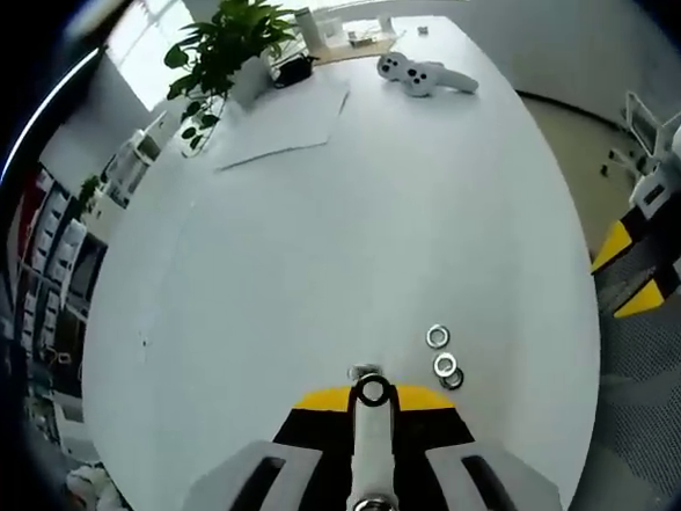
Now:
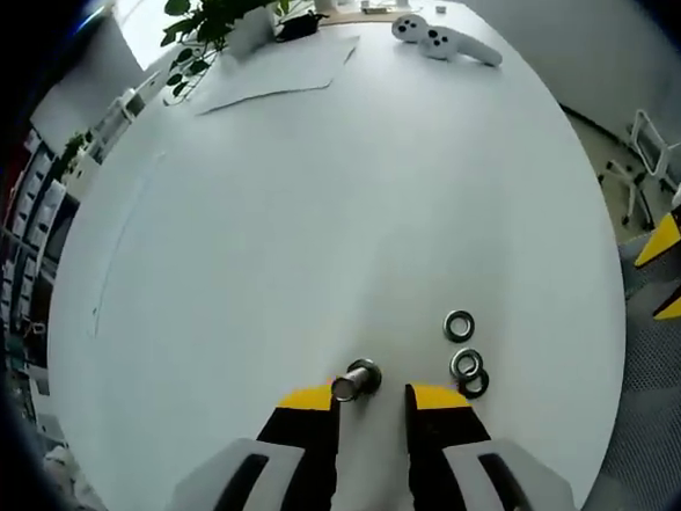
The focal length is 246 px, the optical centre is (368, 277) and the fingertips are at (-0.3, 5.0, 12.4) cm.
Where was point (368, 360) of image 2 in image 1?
[372, 367]
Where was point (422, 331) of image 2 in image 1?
[411, 343]
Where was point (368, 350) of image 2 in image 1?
[372, 359]
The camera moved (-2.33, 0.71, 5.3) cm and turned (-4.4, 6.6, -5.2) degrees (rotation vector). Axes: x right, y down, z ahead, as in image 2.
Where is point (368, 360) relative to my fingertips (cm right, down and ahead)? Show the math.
Match in image 1: (372, 367)
Lens distortion: small
Without the rotation = (372, 367) rotated by (4.4, -6.6, 5.2) degrees = (337, 345)
Shift in x = 337 − 368 = -31 px
Pixels from centre = 337 − 368 = -31 px
Depth = (focal length × move right − pixels from centre × move ahead) ÷ shift = (246 × (-2.33) − (-31) × 5.3) ÷ (-31) = (-573.18 − (-164.3)) ÷ (-31) = -408.88 ÷ (-31) = 13.2 cm
Right of the camera = (x − centre x) × depth ÷ focal length = (368 − 368) × 13.2 ÷ 246 = 0.0 cm
Down from the camera = (y − centre y) × depth ÷ focal length = (360 − 277) × 13.2 ÷ 246 = 4.5 cm
Offset = (right, down, depth) − fingertips = (0.0, 4.5, 13.2) − (-0.3, 5.0, 12.4) = (0.3, -0.5, 0.8) cm
Between the fingers? maybe
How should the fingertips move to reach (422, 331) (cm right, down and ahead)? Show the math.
Match in image 1: (411, 343)
Lens distortion: small
Without the rotation = (411, 343) rotated by (4.4, -6.6, 5.2) degrees = (377, 325)
Shift in x = 377 − 422 = -45 px
Pixels from centre = 377 − 368 = 9 px
Depth = (focal length × move right − pixels from centre × move ahead) ÷ shift = (246 × (-2.33) − 9 × 5.3) ÷ (-45) = (-573.18 − 47.7) ÷ (-45) = -620.88 ÷ (-45) = 13.8 cm
Right of the camera = (x − centre x) × depth ÷ focal length = (422 − 368) × 13.8 ÷ 246 = 3.0 cm
Down from the camera = (y − centre y) × depth ÷ focal length = (331 − 277) × 13.8 ÷ 246 = 3.0 cm
Offset = (right, down, depth) − fingertips = (3.0, 3.0, 13.8) − (-0.3, 5.0, 12.4) = (3.3, -2.0, 1.4) cm
Between the fingers? no
